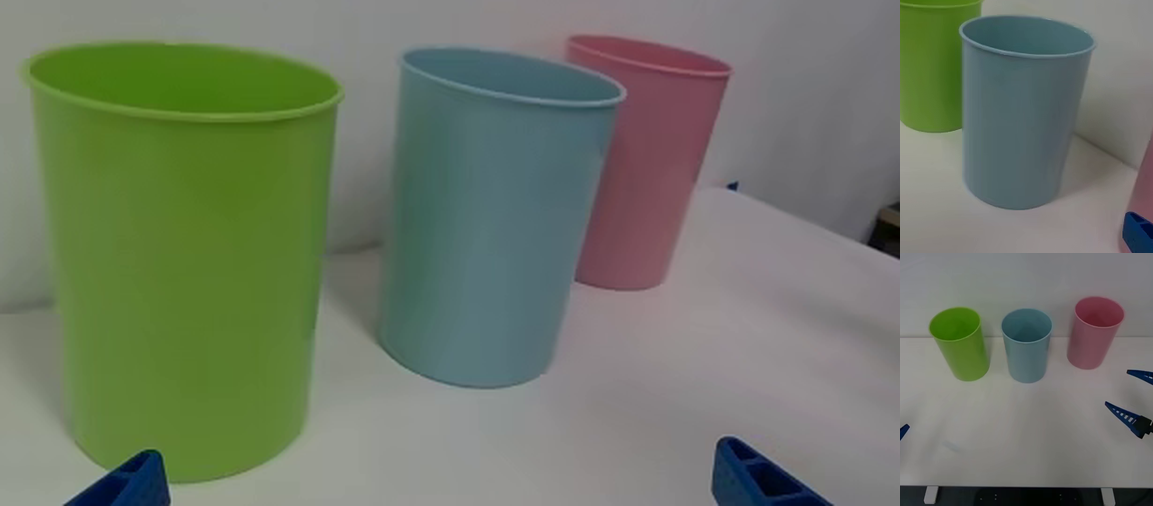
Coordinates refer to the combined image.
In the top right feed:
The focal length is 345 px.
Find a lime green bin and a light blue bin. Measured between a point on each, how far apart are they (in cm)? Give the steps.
Lime green bin: at (926, 56), depth ≈ 53.9 cm
Light blue bin: at (1023, 108), depth ≈ 38.5 cm
Offset in the image plane ≈ 16.6 cm
Depth offset = 53.9 - 38.5 = 15.4 cm
Total distance = √(offset in the image plane² + depth offset²) = √(16.6² + 15.4²) = 22.6 cm
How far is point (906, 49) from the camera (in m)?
0.54
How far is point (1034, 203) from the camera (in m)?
0.47
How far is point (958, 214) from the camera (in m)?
0.46
